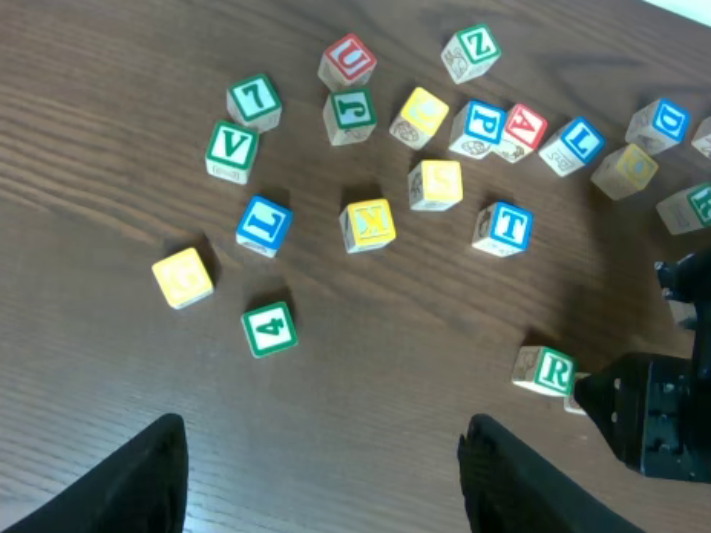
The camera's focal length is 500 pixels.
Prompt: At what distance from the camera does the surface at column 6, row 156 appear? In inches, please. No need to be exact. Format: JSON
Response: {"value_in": 13}

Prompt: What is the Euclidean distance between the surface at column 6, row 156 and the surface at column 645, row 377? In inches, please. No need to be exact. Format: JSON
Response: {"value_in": 17}

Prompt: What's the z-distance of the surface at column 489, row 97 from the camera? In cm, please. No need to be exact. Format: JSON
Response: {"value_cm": 43}

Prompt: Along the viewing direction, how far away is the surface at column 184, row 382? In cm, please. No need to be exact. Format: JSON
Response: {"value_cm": 33}

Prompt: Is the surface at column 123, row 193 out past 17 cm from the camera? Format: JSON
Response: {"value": true}

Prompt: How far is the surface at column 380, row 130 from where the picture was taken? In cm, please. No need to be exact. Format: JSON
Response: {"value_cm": 40}

